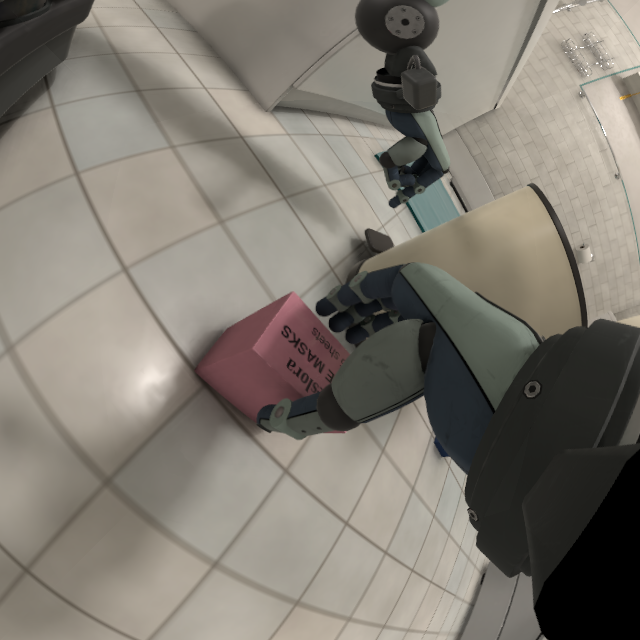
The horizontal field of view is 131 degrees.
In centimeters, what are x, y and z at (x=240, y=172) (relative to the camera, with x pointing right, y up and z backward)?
(-8.5, 15.8, -26.3)

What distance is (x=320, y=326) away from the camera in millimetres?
160

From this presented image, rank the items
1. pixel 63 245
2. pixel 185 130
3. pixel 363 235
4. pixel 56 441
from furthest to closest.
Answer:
pixel 363 235
pixel 185 130
pixel 63 245
pixel 56 441

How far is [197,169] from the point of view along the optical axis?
0.225m

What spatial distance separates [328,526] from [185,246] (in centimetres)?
28.1

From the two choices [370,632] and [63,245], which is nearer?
[63,245]

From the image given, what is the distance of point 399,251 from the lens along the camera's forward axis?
29.3cm

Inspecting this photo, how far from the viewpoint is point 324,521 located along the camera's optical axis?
21.6cm

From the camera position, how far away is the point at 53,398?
0.108 m

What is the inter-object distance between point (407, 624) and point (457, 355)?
516mm

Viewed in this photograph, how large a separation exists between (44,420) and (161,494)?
8.8 centimetres

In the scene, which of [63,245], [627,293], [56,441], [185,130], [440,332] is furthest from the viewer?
[627,293]

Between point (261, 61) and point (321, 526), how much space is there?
0.576 m

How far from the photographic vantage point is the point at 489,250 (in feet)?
0.675

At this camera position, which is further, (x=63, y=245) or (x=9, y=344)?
(x=63, y=245)

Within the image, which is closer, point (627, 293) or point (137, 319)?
point (137, 319)

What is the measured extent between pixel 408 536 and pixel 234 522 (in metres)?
0.271

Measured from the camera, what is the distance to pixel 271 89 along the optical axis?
30.0 centimetres

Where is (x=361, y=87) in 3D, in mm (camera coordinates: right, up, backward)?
(72, 405, -367)

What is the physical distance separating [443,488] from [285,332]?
439mm

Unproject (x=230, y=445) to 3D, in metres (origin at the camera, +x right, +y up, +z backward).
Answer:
(-0.066, -0.092, -0.184)

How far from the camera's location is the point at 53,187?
0.124 meters

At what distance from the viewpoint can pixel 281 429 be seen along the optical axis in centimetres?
10.9
